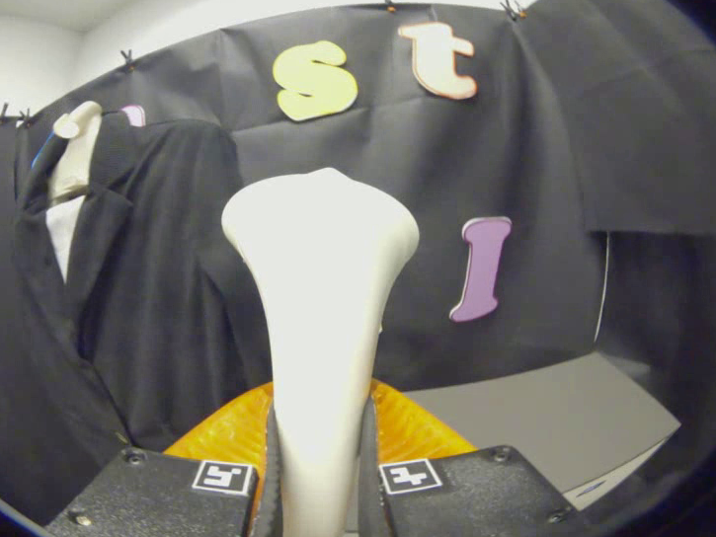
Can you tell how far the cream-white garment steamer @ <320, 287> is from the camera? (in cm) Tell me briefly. The distance between the lens and the cream-white garment steamer @ <320, 287> is 12.5 cm.
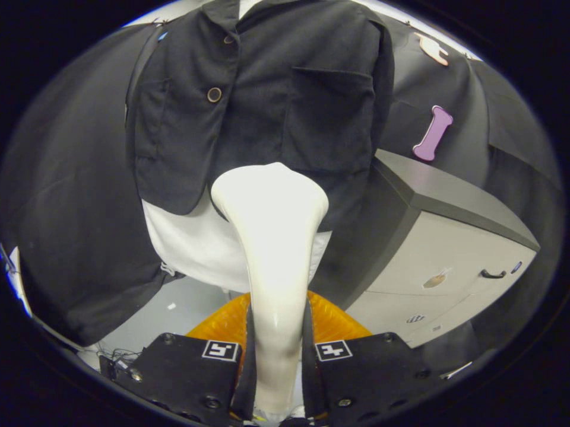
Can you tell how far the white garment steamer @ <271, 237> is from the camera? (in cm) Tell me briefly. The distance between the lens and the white garment steamer @ <271, 237> is 12.5 cm.
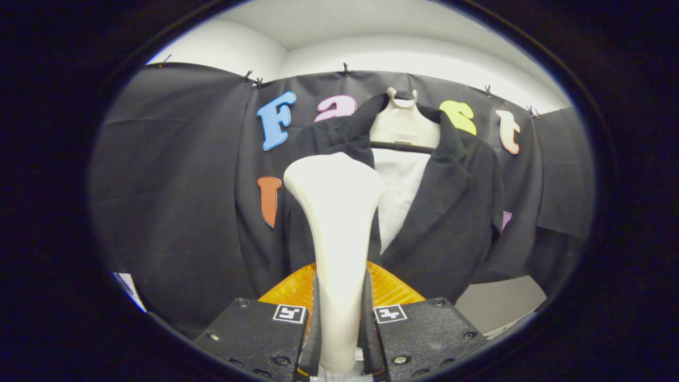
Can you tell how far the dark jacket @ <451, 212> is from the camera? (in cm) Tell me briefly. The distance between the lens and the dark jacket @ <451, 212> is 21.9 cm.
